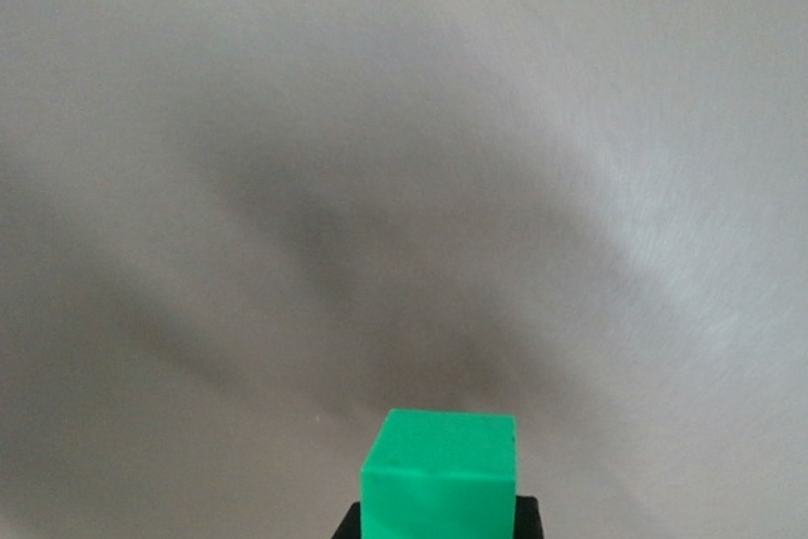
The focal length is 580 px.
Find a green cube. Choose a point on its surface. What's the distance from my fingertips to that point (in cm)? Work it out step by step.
Where the fingertips would meet: pixel (442, 529), depth ≈ 16.4 cm
Green cube: pixel (438, 477), depth ≈ 12.3 cm
Forward = object depth - fingertip depth = 12.3 - 16.4 = -4.1 cm
Right of the fingertips ≈ 0.2 cm
Down from the fingertips ≈ -2.6 cm
Distance = √(forward² + right² + down²) = √((-4.1)² + 0.2² + (-2.6)²) = 4.9 cm
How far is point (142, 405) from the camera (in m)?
0.223
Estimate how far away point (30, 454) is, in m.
0.233
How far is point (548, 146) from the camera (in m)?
0.188
